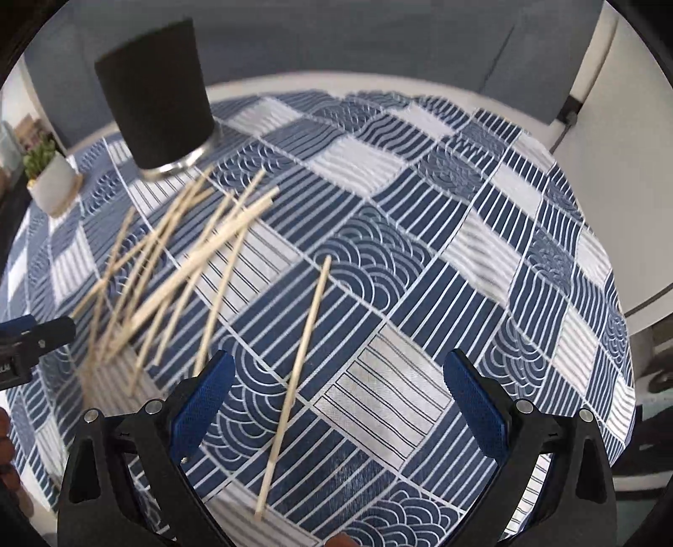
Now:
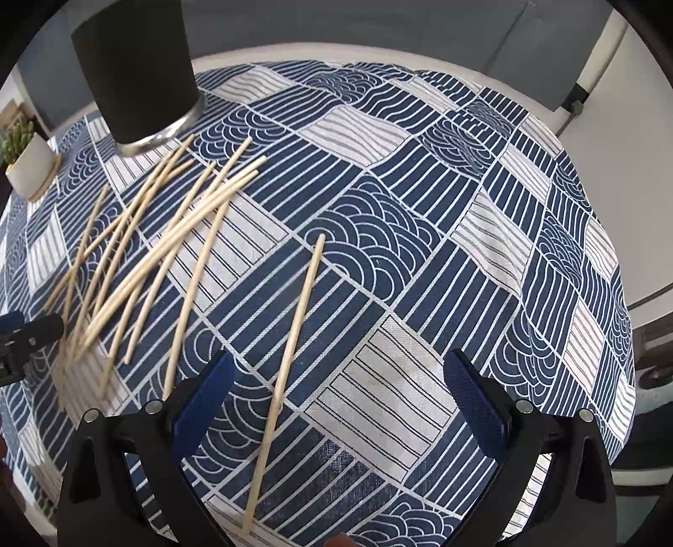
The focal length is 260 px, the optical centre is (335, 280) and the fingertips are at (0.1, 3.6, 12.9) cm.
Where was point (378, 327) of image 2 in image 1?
[376, 333]
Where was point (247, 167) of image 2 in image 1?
[262, 197]
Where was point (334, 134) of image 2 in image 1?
[338, 166]
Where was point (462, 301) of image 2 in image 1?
[451, 311]
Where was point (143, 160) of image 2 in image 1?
[166, 186]
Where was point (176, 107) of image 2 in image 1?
[194, 137]
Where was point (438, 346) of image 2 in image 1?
[429, 350]
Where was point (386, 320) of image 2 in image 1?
[383, 327]
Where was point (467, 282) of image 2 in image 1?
[456, 294]
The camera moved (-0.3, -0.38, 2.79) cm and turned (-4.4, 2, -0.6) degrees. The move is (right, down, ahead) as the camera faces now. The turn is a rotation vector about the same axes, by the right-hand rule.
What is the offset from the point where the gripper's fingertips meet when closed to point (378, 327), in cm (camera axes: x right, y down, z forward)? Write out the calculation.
In image 1: (376, 333)
Lens distortion: small
Corrected for the turn = (376, 333) rotated by (4.4, -2, 0.6) degrees = (366, 313)
Parallax in y = 313 − 327 = -14 px
Pixels from centre = 313 − 280 = 33 px
Depth = (focal length × move down − pixels from centre × move ahead) / parallax = (260 × (-0.38) − 33 × 2.79) / (-14) = (-98.8 − 92.07) / (-14) = -190.87 / (-14) = 13.6 cm
Right of the camera = (x − centre x) × depth / focal length = (378 − 335) × 13.6 / 260 = 2.2 cm
Down from the camera = (y − centre y) × depth / focal length = (327 − 280) × 13.6 / 260 = 2.5 cm
From the fingertips = (right, down, depth) − fingertips = (2.2, 2.5, 13.6) − (0.1, 3.6, 12.9) = (2.1, -1.1, 0.7) cm
Is that point where the fingertips would close? maybe
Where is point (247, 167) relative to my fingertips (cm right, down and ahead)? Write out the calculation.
In image 1: (262, 197)
Lens distortion: too large to triangulate
Depth ≈ 16.4 cm
Right of the camera ≈ -6.3 cm
Down from the camera ≈ -8.0 cm
From the fingertips = (right, down, depth) − fingertips = (-6.3, -8.0, 16.4) − (0.1, 3.6, 12.9) = (-6.4, -11.6, 3.5) cm
Is that point where the fingertips would close? no
